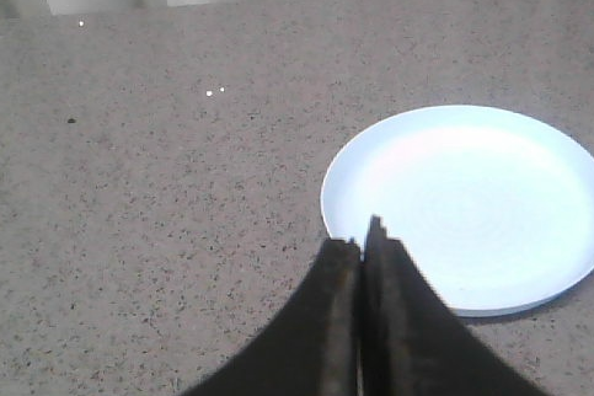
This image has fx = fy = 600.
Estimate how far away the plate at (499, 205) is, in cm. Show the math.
True span ≈ 18.5 cm
Opposite edges: (362, 131), (590, 272)
Apparent span = √((590 − 362)² + (272 − 131)²) = 268 px
Depth = focal length × true span / apparent span = 600 × 18.5 / 268 = 41.4 cm
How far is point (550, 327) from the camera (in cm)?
33.2
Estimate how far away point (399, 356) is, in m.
0.078
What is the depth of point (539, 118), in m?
0.478
